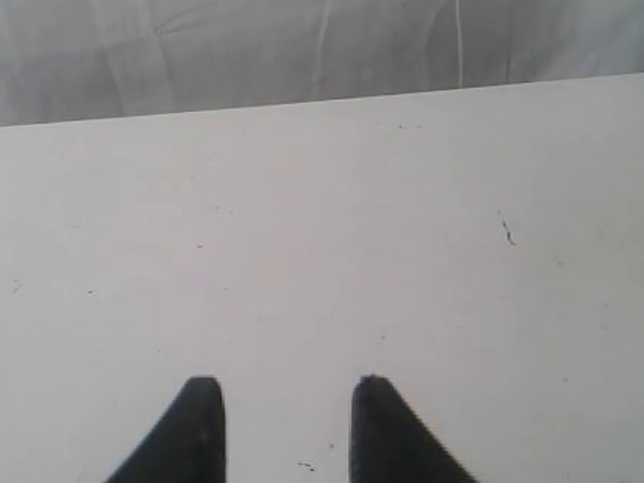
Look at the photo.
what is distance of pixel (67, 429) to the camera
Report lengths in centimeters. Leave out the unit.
37.5
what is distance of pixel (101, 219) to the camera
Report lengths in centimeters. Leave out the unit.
57.3
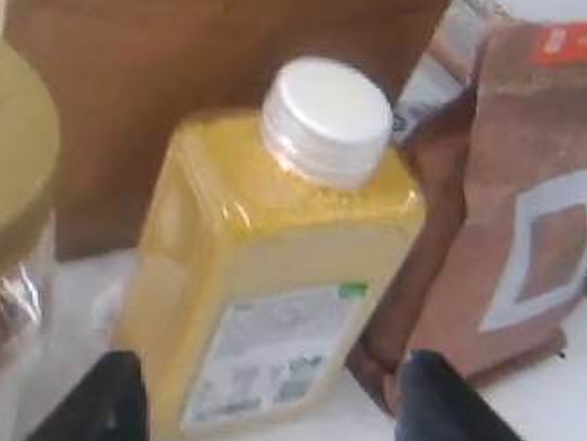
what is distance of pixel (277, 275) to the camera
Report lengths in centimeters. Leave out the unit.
28.7
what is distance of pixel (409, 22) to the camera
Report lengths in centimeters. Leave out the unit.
38.2
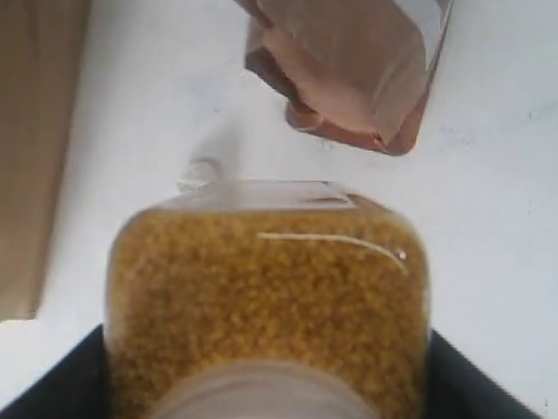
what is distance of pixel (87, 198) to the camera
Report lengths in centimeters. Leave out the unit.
31.4
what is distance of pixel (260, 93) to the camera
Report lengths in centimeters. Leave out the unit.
30.6
